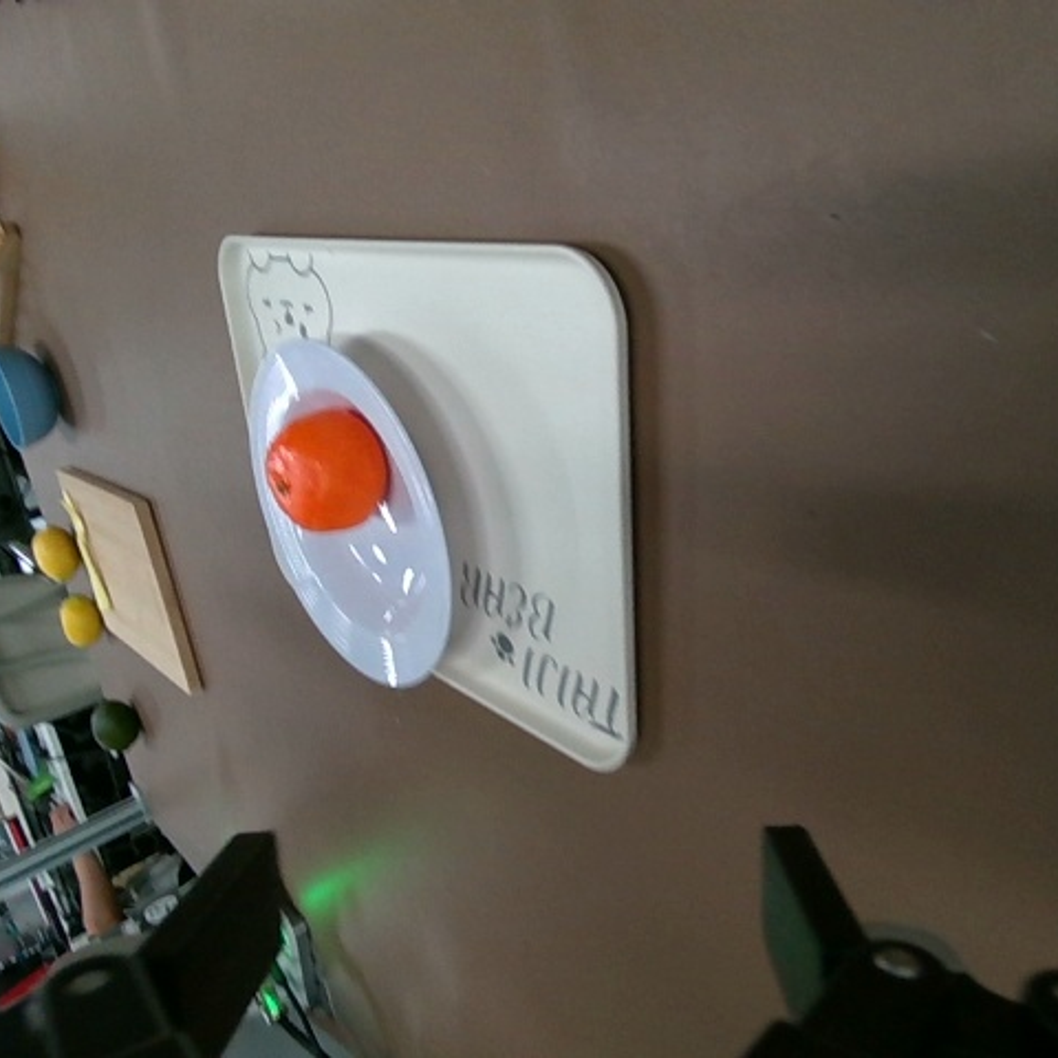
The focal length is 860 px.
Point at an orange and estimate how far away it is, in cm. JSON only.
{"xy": [327, 463], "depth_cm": 49.1}
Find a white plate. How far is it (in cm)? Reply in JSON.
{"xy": [371, 583], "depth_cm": 57.8}
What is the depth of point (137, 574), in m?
1.005
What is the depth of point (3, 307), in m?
1.094
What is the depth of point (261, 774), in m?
0.955
